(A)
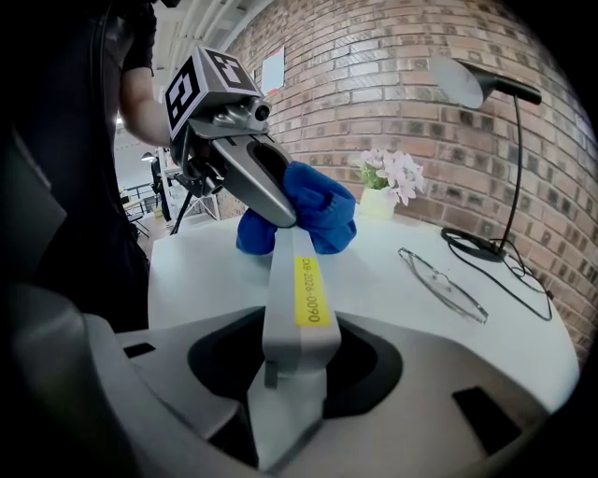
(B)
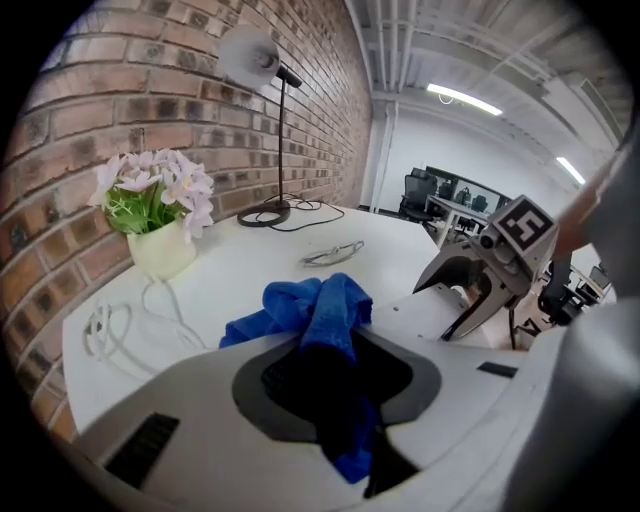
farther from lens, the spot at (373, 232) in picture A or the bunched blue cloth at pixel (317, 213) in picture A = The spot at (373, 232) in picture A.
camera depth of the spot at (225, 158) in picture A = 9.6 centimeters.
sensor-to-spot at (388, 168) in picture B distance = 300.3 centimeters.
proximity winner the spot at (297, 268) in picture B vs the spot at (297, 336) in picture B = The spot at (297, 336) in picture B.
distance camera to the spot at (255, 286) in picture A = 14.3 centimeters.
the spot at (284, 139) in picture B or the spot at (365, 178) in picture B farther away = The spot at (365, 178) in picture B.
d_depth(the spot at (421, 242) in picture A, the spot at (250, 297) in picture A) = 10.7 centimeters.
